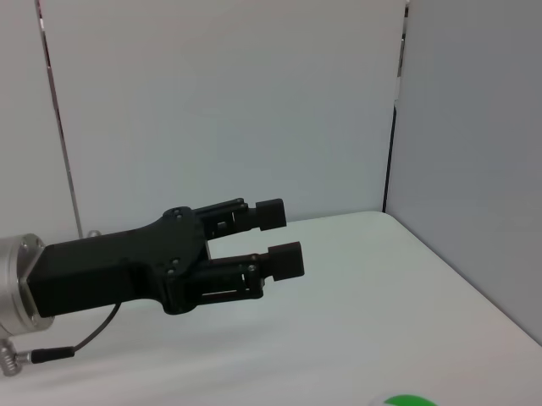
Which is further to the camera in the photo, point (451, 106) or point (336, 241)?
point (336, 241)

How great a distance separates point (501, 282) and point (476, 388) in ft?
0.42

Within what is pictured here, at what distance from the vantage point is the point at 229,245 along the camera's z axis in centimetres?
63.9

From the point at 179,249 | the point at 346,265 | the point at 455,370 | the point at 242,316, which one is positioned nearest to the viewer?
the point at 179,249

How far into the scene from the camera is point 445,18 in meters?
0.55

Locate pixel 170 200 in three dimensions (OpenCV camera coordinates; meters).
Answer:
(-0.131, -0.004, 0.635)

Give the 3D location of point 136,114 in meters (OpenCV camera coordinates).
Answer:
(-0.156, -0.100, 0.576)

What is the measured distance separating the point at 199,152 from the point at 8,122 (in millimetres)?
204

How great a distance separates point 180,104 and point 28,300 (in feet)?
1.14

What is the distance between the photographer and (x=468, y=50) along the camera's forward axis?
52.4cm

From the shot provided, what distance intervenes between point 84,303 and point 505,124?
0.40 m

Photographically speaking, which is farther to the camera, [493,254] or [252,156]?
[252,156]

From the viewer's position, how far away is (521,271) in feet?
1.61

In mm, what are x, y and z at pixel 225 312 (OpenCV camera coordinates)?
(-52, 110, 520)

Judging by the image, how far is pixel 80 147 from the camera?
575mm

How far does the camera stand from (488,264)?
53.7cm

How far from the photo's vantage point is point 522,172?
0.47m

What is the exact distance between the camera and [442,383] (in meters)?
0.44

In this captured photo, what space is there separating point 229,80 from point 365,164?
220mm

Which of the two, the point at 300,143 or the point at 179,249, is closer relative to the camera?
the point at 179,249

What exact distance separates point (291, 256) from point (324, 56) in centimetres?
38.5

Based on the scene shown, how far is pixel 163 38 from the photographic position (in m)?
0.55

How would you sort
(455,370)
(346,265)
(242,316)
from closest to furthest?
(455,370) → (242,316) → (346,265)
